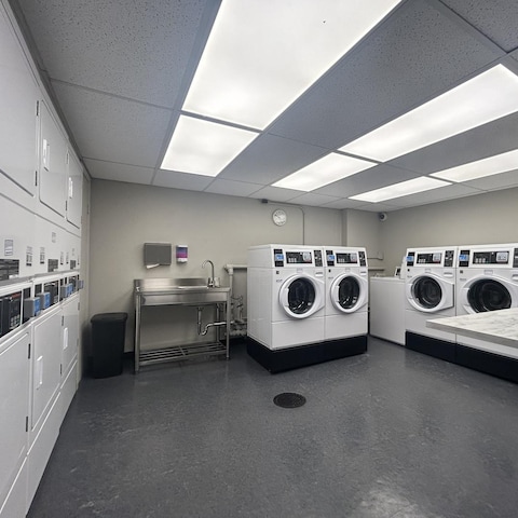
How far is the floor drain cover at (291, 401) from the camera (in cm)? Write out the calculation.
Opposite edges: (272, 399), (306, 401)
Real size ≈ 30.7 cm
Size in pixels = √((306 - 272)² + (401 - 399)²) = 34 px
Focal length ≈ 280 px
Depth = focal length · real size / size in pixels = 280 · 30.7 / 34 = 252.8 cm
